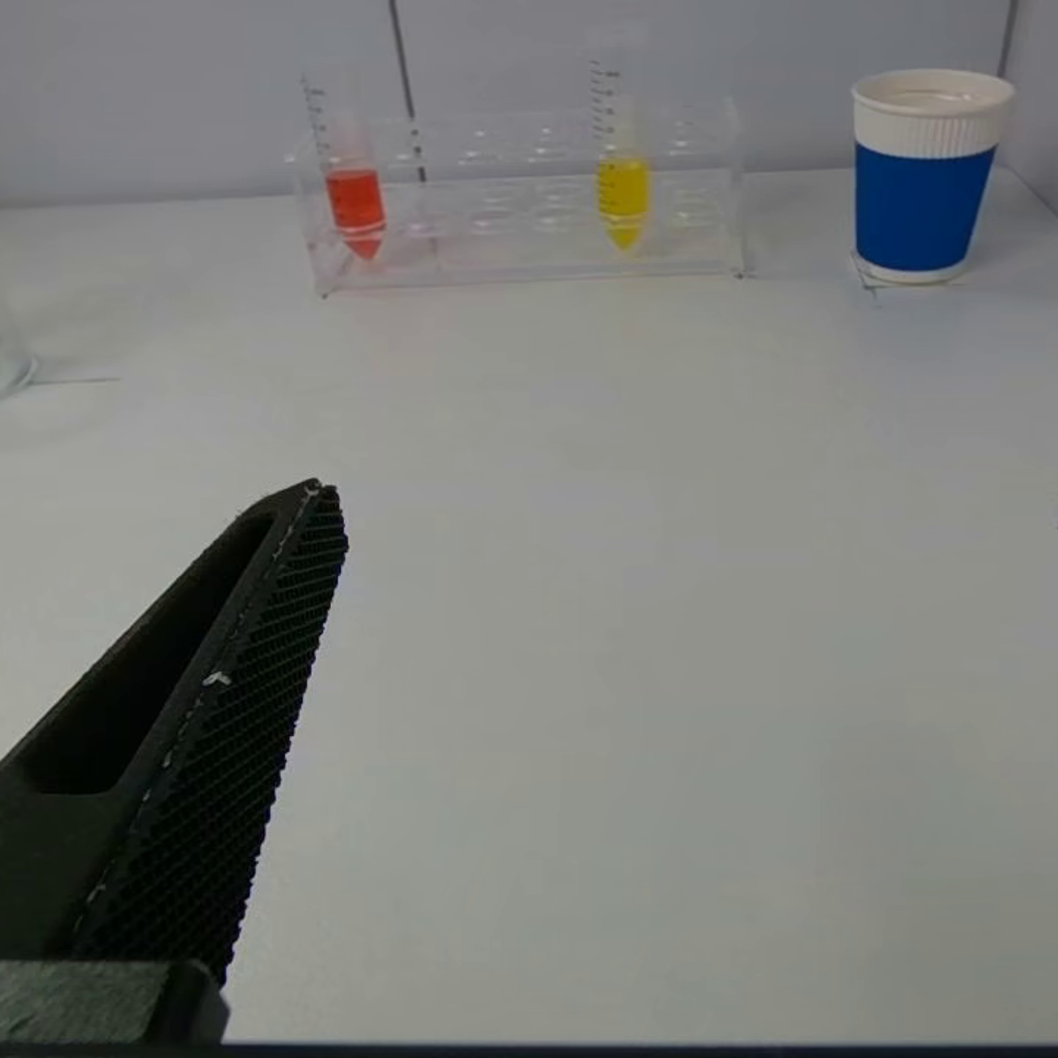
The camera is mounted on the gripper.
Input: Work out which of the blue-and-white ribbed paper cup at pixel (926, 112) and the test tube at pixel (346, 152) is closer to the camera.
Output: I'd say the blue-and-white ribbed paper cup.
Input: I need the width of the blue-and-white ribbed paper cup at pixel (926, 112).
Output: 6.2 cm
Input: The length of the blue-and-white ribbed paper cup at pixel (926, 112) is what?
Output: 10.8 cm, roughly.
